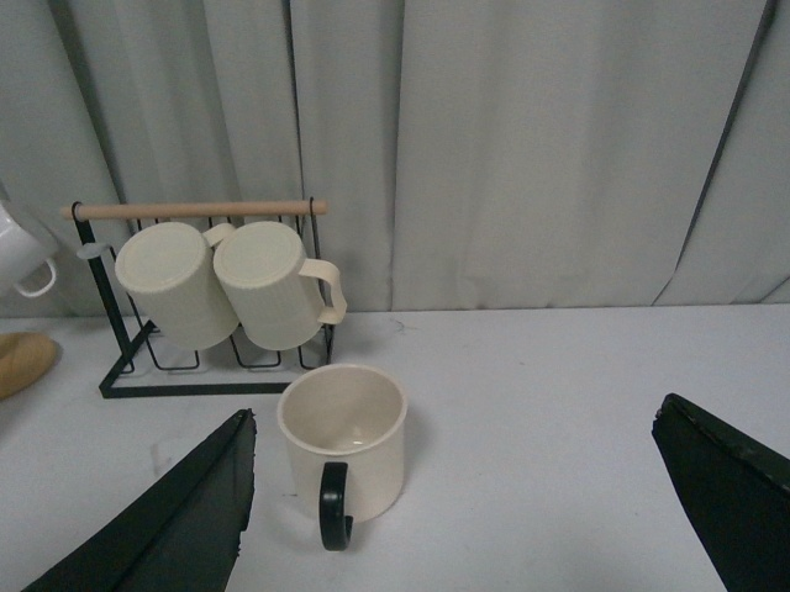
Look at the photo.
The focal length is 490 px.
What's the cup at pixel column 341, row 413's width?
82mm.

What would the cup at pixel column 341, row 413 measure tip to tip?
119mm.

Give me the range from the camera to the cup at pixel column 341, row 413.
423mm.

